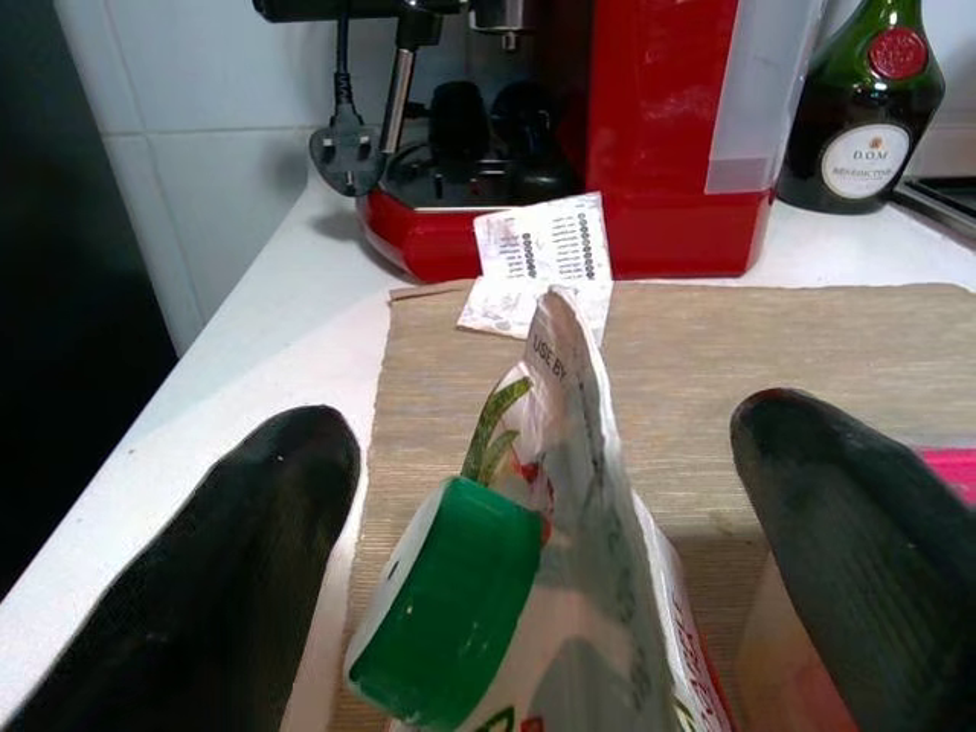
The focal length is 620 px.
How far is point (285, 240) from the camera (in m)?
0.43
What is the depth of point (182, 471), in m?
0.23
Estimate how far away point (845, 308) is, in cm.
33.4
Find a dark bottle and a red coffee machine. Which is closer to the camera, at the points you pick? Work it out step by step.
Dark bottle: pixel (876, 87), depth ≈ 41.7 cm
Red coffee machine: pixel (665, 113), depth ≈ 32.1 cm
Compare the depths: 32.1 < 41.7
Answer: red coffee machine
